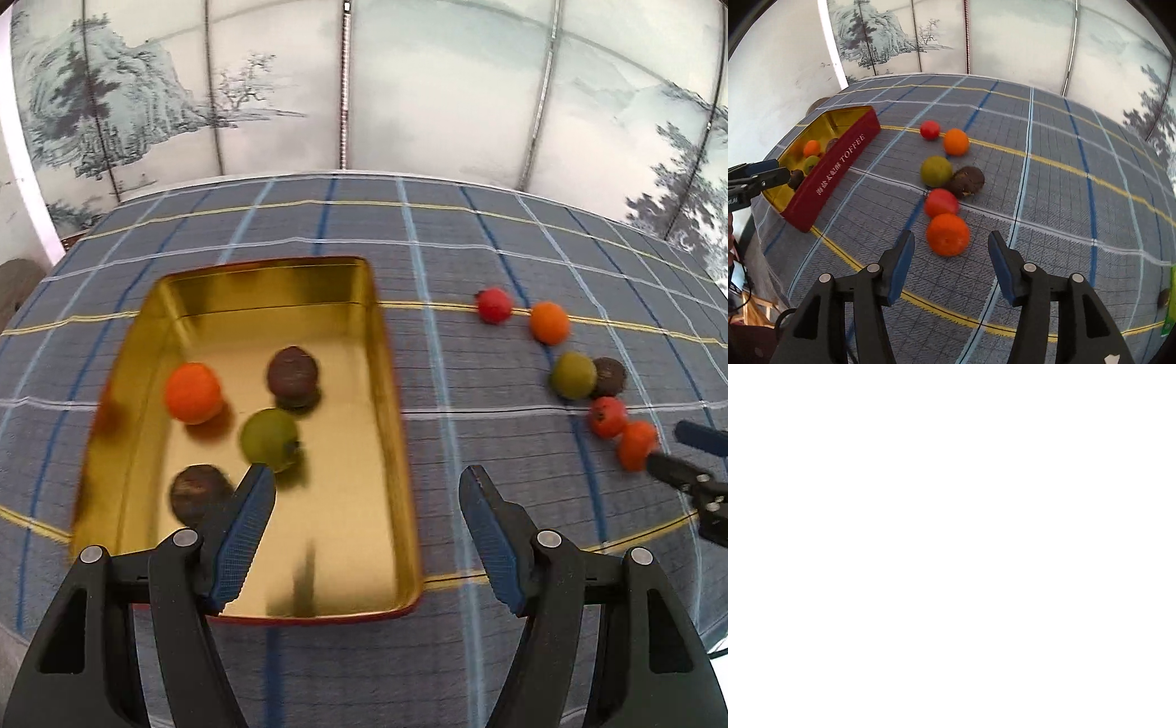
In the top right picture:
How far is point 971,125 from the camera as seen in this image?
0.914 ft

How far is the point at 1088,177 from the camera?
0.198 meters

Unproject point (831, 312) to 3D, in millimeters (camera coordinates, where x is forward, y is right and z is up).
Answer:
(43, -48, -50)

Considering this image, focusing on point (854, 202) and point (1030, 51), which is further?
point (1030, 51)

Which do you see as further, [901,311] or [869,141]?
[869,141]

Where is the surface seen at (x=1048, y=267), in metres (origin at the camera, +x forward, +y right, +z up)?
(0.137, 0.097, -0.075)

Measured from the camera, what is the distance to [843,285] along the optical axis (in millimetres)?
62

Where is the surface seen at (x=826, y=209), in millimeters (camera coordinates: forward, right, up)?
(192, -171, -28)

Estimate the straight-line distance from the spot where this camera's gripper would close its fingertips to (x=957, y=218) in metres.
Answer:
0.021

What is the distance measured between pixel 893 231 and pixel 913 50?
4.214ft

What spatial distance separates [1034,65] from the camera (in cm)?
56.7

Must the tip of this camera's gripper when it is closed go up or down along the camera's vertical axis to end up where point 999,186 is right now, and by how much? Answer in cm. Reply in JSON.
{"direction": "up", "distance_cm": 4.1}

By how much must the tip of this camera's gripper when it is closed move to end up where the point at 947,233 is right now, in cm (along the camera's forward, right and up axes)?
(0.8, -0.4, 0.1)

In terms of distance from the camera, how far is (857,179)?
0.221 m

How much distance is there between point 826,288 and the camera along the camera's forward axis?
53mm

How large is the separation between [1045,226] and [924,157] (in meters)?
0.177

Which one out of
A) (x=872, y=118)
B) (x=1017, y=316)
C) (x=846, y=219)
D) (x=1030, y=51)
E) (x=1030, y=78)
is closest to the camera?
(x=1017, y=316)

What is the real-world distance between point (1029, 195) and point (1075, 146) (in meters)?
0.165

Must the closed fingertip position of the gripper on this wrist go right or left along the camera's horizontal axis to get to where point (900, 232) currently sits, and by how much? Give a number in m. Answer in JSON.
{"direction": "left", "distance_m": 0.053}

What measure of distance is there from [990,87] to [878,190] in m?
0.385

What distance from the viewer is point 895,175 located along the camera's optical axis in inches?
8.63

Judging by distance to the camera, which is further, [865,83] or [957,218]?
[865,83]

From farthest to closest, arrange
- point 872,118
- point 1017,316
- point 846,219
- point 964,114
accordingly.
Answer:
point 964,114 → point 872,118 → point 846,219 → point 1017,316

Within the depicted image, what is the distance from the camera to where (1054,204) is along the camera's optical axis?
17.8 centimetres

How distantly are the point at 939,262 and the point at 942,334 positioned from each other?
7.1cm

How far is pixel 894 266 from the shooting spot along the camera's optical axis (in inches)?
2.98

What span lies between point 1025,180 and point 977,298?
147mm
